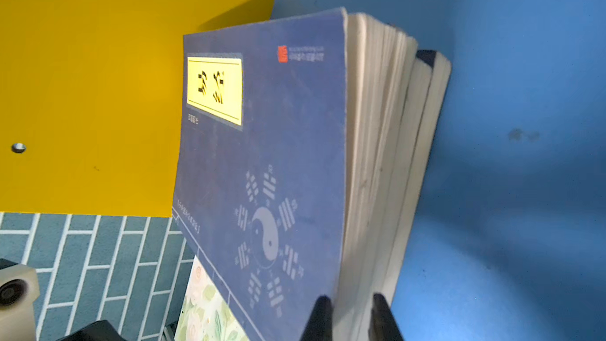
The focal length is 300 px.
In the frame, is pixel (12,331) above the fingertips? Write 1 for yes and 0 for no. 0
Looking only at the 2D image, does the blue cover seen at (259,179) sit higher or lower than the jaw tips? higher
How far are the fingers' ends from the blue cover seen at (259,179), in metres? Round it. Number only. 0.07
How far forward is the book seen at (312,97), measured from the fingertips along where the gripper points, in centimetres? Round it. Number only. 4
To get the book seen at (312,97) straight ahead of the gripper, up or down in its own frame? up
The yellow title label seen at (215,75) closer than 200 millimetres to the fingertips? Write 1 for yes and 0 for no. 1
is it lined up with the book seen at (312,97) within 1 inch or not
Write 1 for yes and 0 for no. 0
